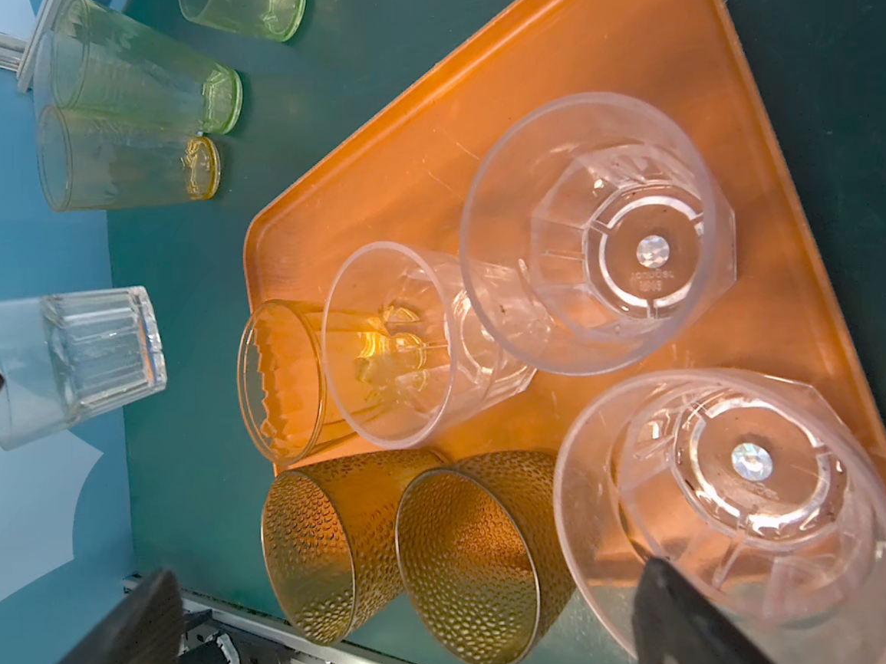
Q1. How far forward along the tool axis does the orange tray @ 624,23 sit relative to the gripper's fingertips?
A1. That'd be 8.2 inches.

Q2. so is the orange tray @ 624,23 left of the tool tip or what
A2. no

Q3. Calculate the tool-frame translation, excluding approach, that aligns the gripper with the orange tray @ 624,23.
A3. Shift 4.4 inches to the right and 3.4 inches up.

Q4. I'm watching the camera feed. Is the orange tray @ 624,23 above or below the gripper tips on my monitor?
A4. The orange tray @ 624,23 appears above the gripper tips in the frame.

